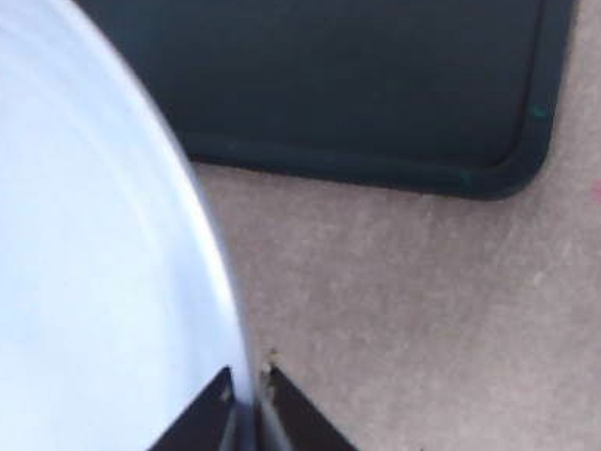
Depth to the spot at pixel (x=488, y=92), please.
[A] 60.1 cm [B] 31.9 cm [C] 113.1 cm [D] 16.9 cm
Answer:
B
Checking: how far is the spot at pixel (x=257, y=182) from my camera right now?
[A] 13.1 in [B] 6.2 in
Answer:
A
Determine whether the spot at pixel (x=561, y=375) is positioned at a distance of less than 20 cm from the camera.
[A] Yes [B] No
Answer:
B
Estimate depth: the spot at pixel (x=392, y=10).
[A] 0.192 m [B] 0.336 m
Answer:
B
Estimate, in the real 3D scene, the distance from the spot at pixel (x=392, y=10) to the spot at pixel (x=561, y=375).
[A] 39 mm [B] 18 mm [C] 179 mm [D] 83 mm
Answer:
C
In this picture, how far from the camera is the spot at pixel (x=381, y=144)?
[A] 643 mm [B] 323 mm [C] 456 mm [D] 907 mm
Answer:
B
